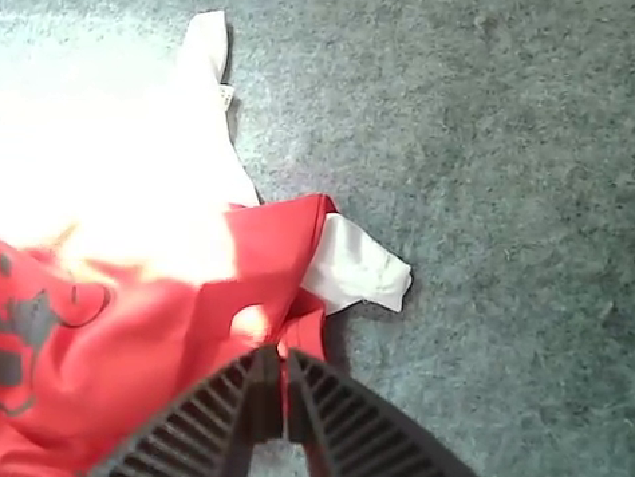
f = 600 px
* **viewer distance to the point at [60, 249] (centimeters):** 26.8
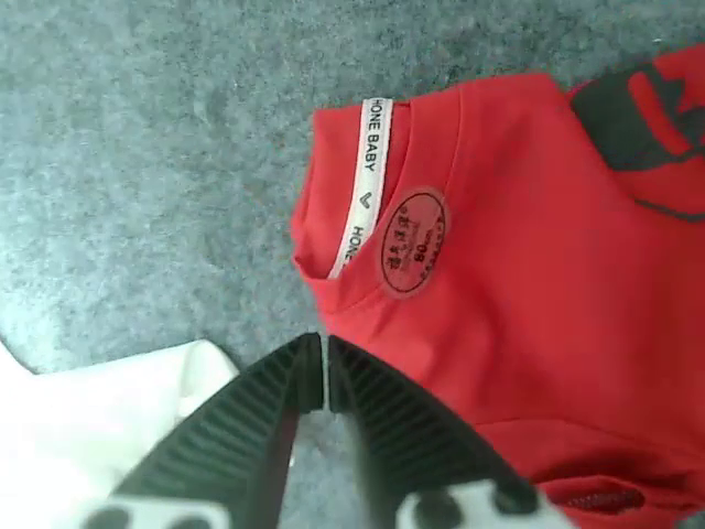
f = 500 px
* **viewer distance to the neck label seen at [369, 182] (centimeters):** 17.1
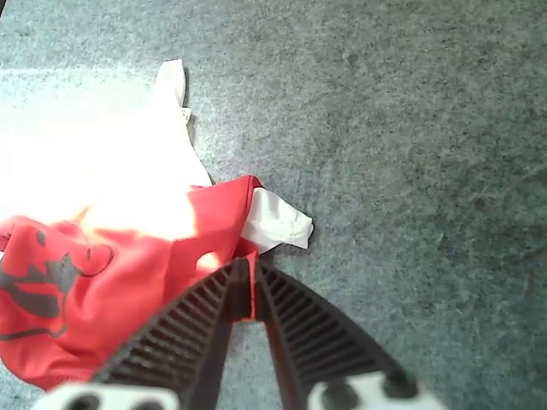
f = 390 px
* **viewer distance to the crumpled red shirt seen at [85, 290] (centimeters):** 23.4
